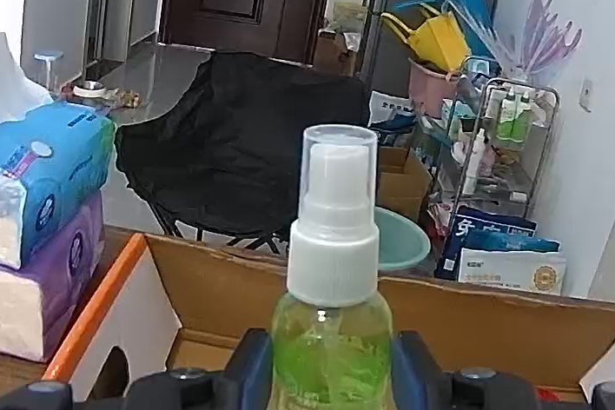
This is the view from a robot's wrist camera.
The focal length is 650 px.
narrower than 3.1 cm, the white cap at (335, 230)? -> Yes.
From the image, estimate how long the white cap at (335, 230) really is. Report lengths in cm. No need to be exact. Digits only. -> 4
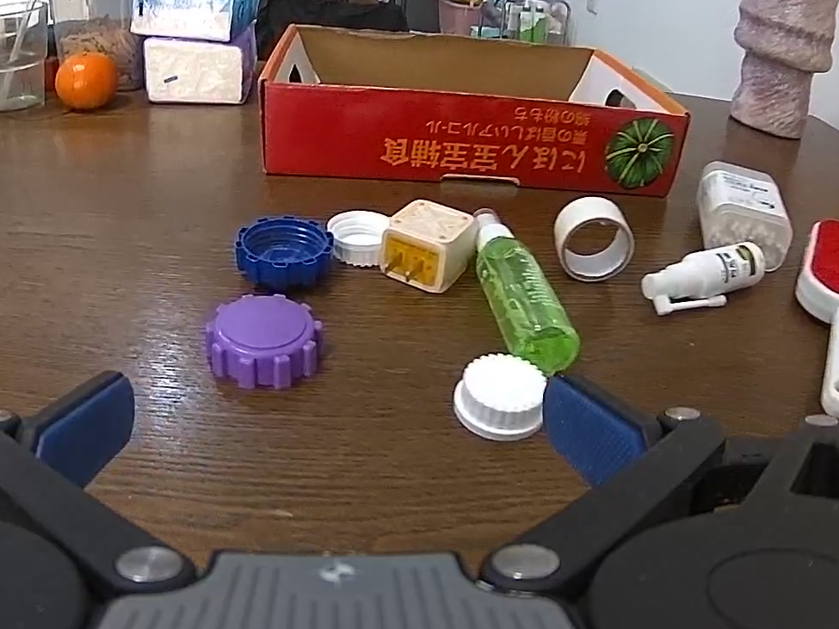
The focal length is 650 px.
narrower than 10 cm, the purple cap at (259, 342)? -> Yes.
